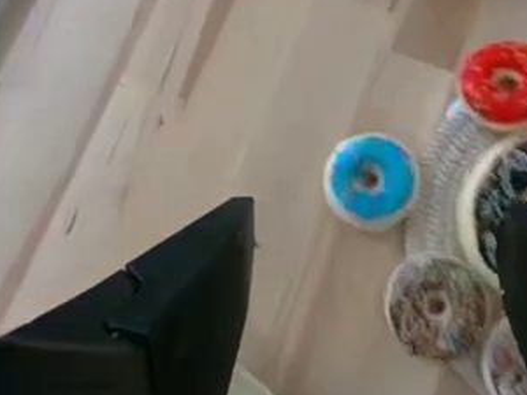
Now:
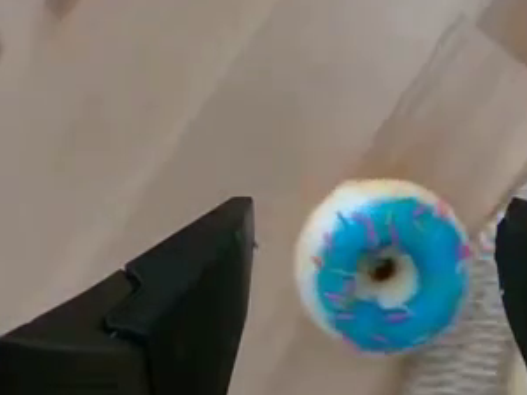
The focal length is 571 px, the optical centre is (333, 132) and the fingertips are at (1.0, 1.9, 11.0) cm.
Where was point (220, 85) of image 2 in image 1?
[267, 110]
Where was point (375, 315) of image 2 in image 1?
[368, 198]
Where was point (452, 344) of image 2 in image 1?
[423, 209]
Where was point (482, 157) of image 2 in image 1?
[414, 113]
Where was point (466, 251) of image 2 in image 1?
[409, 156]
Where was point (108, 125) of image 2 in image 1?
[217, 144]
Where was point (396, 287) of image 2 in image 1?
[376, 182]
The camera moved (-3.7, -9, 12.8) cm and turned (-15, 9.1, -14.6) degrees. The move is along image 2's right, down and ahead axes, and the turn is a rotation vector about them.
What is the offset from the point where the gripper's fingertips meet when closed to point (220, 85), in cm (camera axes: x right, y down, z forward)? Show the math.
In image 1: (267, 110)
Lens distortion: small
Corrected for the turn = (267, 110) rotated by (15, -9.1, 14.6) degrees = (196, -77)
Parallax in y = -77 - 85 = -162 px
Pixels from centre = -77 - 132 = -209 px
Depth = (focal length * move down - pixels from centre * move ahead) / parallax = (571 * (-9) - (-209) * 12.8) / (-162) = (-5139 - (-2675.2)) / (-162) = -2463.8 / (-162) = 15.2 cm
Right of the camera = (x - centre x) * depth / focal length = (220 - 333) * 15.2 / 571 = -3.0 cm
Down from the camera = (y - centre y) * depth / focal length = (85 - 132) * 15.2 / 571 = -1.3 cm
Offset = (right, down, depth) - fingertips = (-3.0, -1.3, 15.2) - (1.0, 1.9, 11.0) = (-4.0, -3.2, 4.2) cm
If I closed now, would that point be between the fingertips? no
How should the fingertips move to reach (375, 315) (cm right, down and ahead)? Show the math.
In image 1: (368, 198)
Lens distortion: small
Corrected for the turn = (368, 198) rotated by (15, -9.1, 14.6) degrees = (279, 44)
Parallax in y = 44 - 315 = -271 px
Pixels from centre = 44 - 132 = -88 px
Depth = (focal length * move down - pixels from centre * move ahead) / parallax = (571 * (-9) - (-88) * 12.8) / (-271) = (-5139 - (-1126.4)) / (-271) = -4012.6 / (-271) = 14.8 cm
Right of the camera = (x - centre x) * depth / focal length = (375 - 333) * 14.8 / 571 = 1.1 cm
Down from the camera = (y - centre y) * depth / focal length = (315 - 132) * 14.8 / 571 = 4.7 cm
Offset = (right, down, depth) - fingertips = (1.1, 4.7, 14.8) - (1.0, 1.9, 11.0) = (0.1, 2.8, 3.8) cm
If I closed now, would that point be between the fingertips? no
